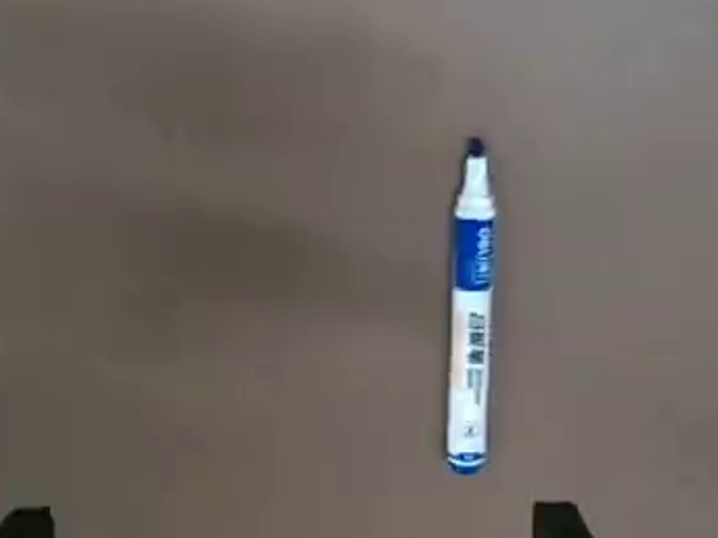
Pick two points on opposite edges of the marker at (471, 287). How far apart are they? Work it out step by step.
Actual span ≈ 13.6 cm
Opposite edges: (465, 474), (477, 139)
Apparent span = sqrt((477 - 465)^2 + (474 - 139)^2) = 335 px
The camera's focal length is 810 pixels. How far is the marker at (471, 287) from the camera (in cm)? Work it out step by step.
Depth = focal length * actual span / apparent span = 810 * 13.6 / 335 = 32.9 cm
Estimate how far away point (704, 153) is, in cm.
30.5
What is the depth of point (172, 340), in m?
0.338
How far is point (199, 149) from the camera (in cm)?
31.9
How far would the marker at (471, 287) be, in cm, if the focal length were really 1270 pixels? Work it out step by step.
Depth = focal length * actual span / apparent span = 1270 * 13.6 / 335 = 51.6 cm
